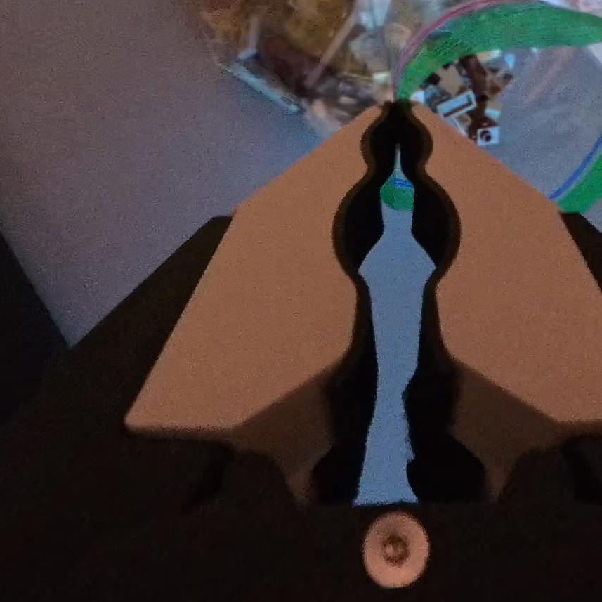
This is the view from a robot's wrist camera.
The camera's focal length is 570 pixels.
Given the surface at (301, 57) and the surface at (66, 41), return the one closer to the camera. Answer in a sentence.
Of the surface at (301, 57) and the surface at (66, 41), the lower depth value goes to the surface at (301, 57).
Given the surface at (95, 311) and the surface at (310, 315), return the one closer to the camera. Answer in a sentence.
Of the surface at (95, 311) and the surface at (310, 315), the lower depth value goes to the surface at (310, 315).
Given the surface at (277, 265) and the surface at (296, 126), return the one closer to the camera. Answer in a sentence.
Of the surface at (277, 265) and the surface at (296, 126), the lower depth value goes to the surface at (277, 265).
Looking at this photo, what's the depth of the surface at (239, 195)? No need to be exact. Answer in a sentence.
Along the camera's viewing axis, the surface at (239, 195) is 0.23 m out.
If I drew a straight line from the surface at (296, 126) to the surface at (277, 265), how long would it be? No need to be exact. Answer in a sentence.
From the surface at (296, 126) to the surface at (277, 265) it is 0.16 m.
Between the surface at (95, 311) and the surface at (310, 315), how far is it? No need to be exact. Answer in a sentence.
The 3D distance between the surface at (310, 315) and the surface at (95, 311) comes to 0.16 m.
